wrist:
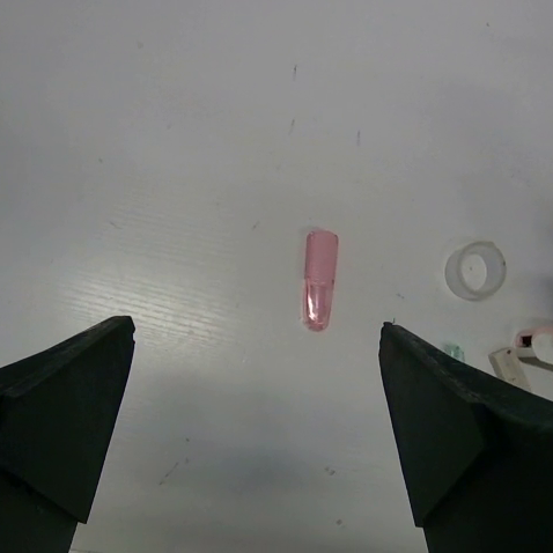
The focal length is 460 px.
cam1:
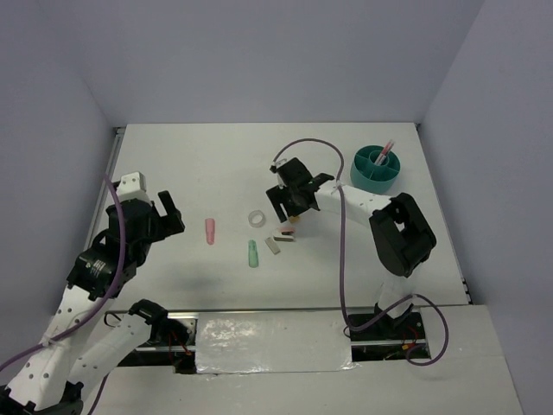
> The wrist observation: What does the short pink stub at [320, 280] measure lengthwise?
Maybe 8.4 cm.
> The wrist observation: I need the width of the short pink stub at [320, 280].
About 2.6 cm, judging by the image.
